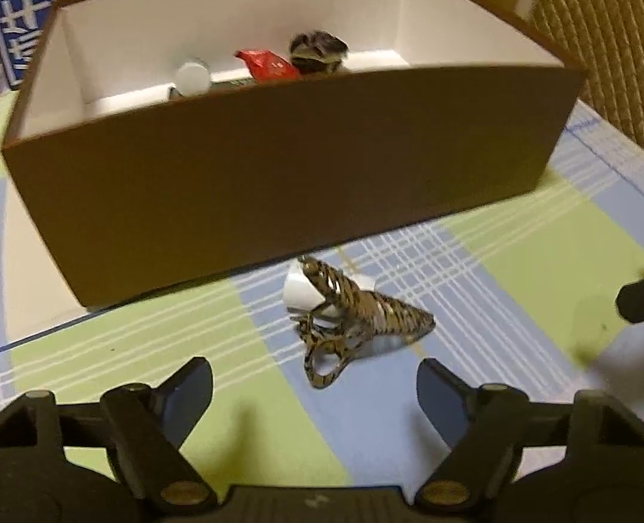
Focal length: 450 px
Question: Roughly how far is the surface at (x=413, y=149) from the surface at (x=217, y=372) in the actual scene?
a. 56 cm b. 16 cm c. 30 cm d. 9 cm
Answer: b. 16 cm

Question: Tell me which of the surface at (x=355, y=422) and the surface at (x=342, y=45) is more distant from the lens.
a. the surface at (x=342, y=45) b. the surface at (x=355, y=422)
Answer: a. the surface at (x=342, y=45)

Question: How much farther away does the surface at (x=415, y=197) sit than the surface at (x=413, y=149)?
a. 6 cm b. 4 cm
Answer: b. 4 cm

